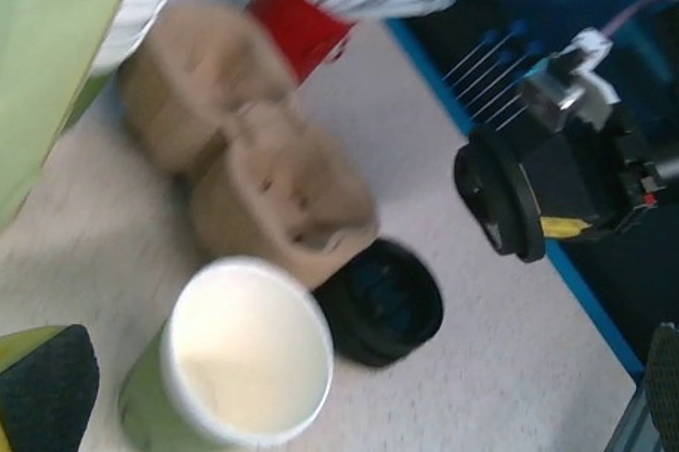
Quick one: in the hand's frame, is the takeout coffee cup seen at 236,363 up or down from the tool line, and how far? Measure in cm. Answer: You'd move 18.2 centimetres down.
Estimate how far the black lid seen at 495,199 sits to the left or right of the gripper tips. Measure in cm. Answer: 6.8 centimetres to the right.
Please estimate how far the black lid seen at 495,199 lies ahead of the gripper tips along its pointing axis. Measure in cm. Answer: 20.4 centimetres along the approach axis.
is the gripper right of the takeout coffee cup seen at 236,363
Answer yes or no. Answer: yes
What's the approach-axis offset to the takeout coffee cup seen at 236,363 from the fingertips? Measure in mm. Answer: Approximately 163 millimetres.
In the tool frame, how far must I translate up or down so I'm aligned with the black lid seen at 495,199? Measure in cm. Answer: Go 9.8 centimetres down.
